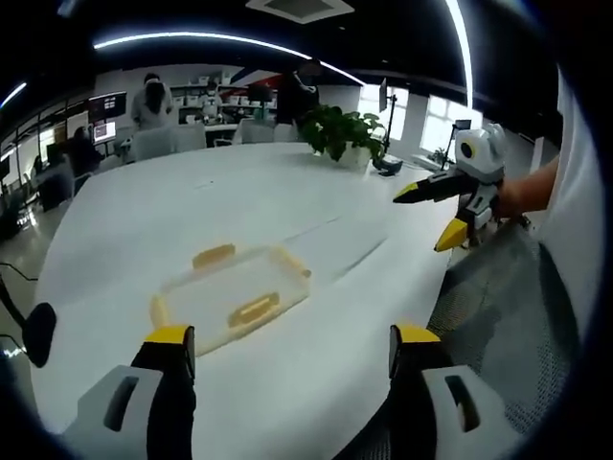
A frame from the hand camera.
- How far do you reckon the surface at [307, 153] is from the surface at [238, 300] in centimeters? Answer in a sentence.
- A straight line from the surface at [307, 153] to the surface at [238, 300] would be 96.3 centimeters long.
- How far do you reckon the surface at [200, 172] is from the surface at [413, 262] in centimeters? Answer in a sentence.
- A straight line from the surface at [200, 172] to the surface at [413, 262] would be 67.4 centimeters long.
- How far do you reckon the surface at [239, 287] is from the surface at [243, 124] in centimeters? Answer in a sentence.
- A straight line from the surface at [239, 287] to the surface at [243, 124] would be 281.4 centimeters long.
